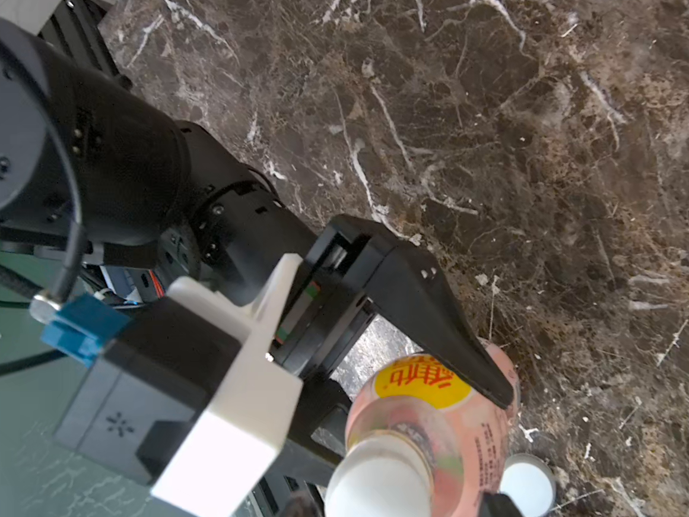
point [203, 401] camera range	4 in
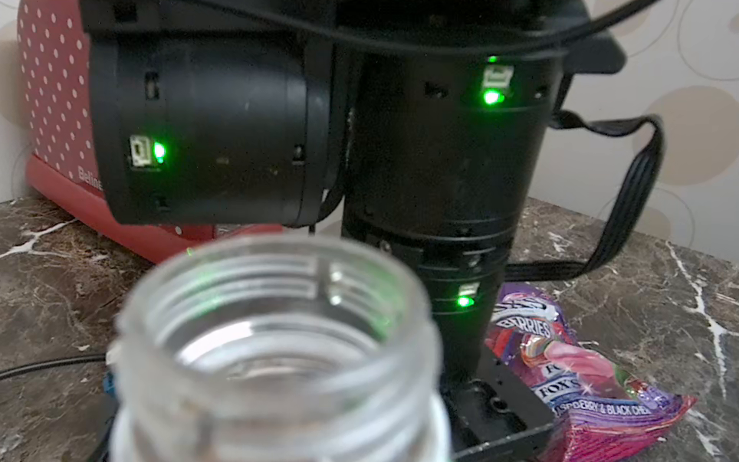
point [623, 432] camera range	12 in
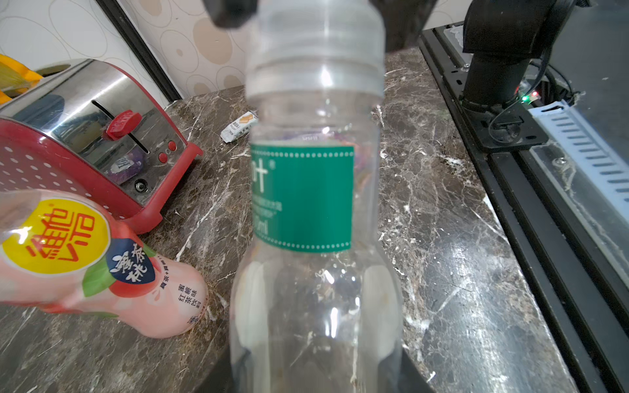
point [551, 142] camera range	11 in
